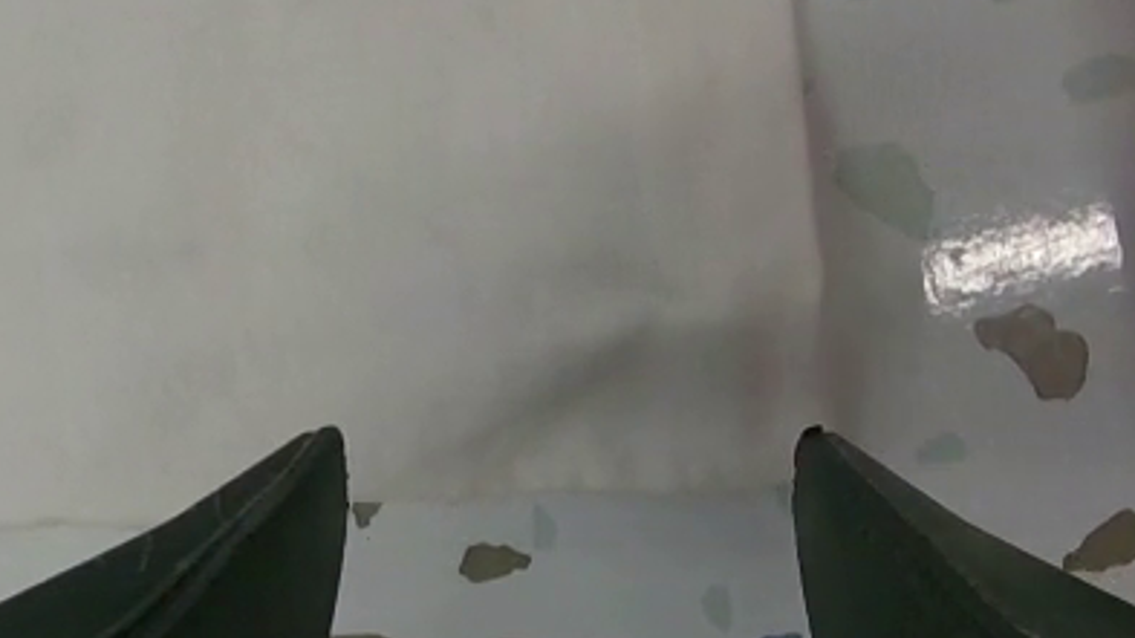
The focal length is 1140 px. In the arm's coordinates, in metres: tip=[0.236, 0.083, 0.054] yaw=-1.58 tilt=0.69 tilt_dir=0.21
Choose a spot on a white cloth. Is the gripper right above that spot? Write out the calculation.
White cloth: pixel (197, 38)
Going straight down, the gripper lands at: (616, 377)
Error right in the picture ≈ -0.070 m
Error up in the picture ≈ 0.056 m
Picture right, in the arm's axes = (cos(yaw), sin(yaw)) = (cos(-1.58), sin(-1.58)) = (-0.009, -1.000)
Picture up, in the arm's axes = (-sin(yaw), cos(yaw)) = (1.000, -0.009)
Move = error right * picture right + error up * picture up = -0.070 * (-0.009, -1.000) + 0.056 * (1.000, -0.009) = (0.057, 0.069) m
New position = tip + move = (0.236, 0.083) + (0.057, 0.069) = (0.293, 0.152) m
Distance to move = sqrt(0.057^2 + 0.069^2) = 0.089 m
Lined up (within 0.02 m)? 0.089 >= 0.02, so no
